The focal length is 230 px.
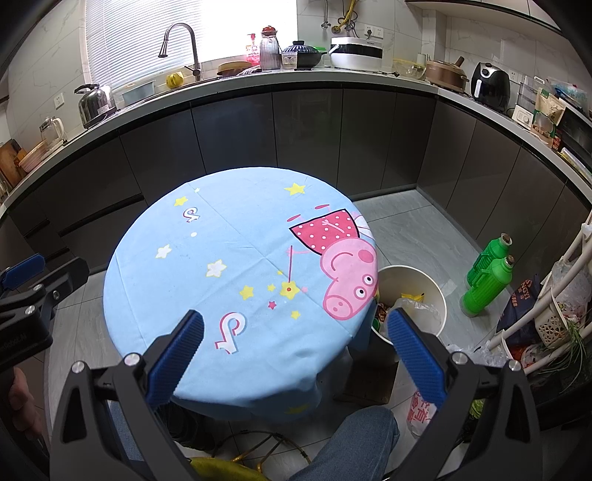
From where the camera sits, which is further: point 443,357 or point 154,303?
point 154,303

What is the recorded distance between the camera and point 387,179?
1.365 metres

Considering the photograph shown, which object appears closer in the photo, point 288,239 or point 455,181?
point 288,239

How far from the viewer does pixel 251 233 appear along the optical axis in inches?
16.84

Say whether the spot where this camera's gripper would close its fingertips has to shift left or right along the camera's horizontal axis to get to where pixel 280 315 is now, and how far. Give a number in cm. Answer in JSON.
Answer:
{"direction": "left", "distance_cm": 2.4}

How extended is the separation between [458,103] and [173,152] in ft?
4.937

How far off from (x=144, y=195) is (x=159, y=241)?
0.679 meters

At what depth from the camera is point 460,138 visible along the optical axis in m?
0.962

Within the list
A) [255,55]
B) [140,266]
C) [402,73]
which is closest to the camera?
[140,266]

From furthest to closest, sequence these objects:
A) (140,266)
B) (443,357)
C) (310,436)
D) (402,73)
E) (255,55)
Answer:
(402,73), (255,55), (310,436), (140,266), (443,357)

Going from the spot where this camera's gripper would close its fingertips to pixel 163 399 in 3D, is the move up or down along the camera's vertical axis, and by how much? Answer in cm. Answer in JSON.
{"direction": "down", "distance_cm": 2.1}

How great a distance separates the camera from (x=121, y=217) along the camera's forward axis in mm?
905

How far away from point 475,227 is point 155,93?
82.53 inches

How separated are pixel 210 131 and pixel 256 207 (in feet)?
1.933

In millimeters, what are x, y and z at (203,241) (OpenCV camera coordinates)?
(-183, -10, 419)

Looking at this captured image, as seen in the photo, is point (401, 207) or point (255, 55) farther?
point (401, 207)

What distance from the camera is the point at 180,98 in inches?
26.14

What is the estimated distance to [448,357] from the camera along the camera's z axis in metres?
0.065

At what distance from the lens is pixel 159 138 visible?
0.743 metres

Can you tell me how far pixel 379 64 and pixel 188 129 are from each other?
106.6 centimetres

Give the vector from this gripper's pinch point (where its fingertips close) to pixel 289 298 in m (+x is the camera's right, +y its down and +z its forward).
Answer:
(-0.012, 0.041, 0.202)

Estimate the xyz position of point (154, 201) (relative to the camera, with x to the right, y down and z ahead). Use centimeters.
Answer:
(-68.9, -22.0, 93.4)

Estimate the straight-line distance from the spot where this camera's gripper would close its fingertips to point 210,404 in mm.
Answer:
231

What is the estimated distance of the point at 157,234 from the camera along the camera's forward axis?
44.0 centimetres

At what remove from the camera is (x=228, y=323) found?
303 mm

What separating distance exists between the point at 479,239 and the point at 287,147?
1225mm

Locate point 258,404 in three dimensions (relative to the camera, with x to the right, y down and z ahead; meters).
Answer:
(-0.049, 0.205, 0.240)
